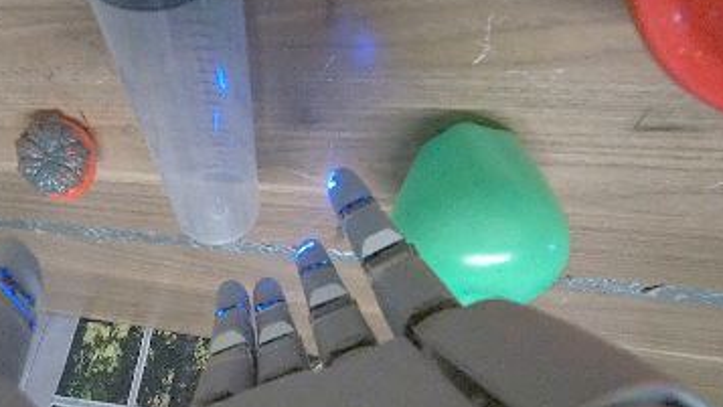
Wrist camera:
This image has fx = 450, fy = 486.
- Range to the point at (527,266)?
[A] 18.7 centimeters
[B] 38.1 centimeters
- [A]
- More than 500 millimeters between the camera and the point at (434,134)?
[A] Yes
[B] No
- [B]
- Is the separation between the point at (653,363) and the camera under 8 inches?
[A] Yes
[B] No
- [B]
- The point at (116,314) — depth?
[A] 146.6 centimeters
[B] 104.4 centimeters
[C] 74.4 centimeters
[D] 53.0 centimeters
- [D]
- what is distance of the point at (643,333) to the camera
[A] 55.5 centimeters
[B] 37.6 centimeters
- [B]
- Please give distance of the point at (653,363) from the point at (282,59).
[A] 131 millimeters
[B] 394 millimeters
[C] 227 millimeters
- [B]
